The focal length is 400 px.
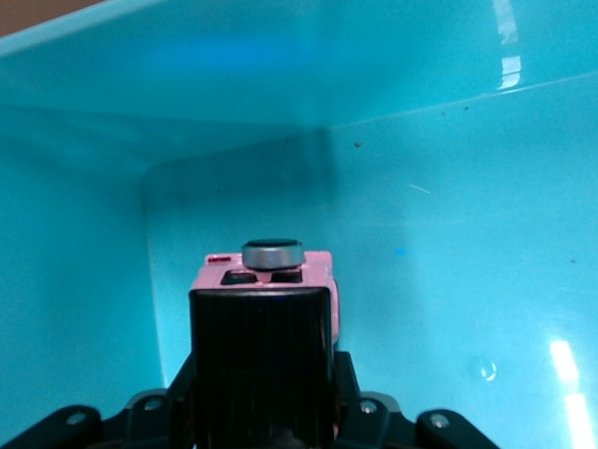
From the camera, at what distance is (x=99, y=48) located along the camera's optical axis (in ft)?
0.341

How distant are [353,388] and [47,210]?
0.132 meters

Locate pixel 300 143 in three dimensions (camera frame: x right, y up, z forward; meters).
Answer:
(0.001, 0.038, 0.184)

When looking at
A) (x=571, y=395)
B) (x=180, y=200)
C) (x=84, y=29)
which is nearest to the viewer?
(x=84, y=29)

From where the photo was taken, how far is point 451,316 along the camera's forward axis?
0.165m

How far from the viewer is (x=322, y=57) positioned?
123mm

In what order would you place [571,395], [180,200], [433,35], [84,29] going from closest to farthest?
[84,29]
[433,35]
[571,395]
[180,200]

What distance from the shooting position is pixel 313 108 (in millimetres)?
160

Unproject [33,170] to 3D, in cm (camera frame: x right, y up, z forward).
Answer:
(-10.0, 2.0, 14.8)

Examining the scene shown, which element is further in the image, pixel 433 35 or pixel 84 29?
pixel 433 35

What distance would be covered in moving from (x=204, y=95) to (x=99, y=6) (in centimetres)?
4.7

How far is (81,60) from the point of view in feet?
0.356

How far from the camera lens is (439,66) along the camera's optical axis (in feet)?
0.447

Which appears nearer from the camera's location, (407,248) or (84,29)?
(84,29)

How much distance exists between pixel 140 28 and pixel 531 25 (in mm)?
112

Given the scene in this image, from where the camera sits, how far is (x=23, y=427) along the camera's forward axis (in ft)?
0.428

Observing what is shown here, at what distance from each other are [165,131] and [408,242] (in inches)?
4.41

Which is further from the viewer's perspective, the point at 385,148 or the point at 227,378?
the point at 385,148

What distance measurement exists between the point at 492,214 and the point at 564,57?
61 millimetres

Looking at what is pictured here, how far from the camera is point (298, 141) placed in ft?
0.604

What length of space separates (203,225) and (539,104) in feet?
0.511

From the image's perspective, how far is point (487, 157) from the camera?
16.2 centimetres

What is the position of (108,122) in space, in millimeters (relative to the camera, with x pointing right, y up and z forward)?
(-72, 38, 148)
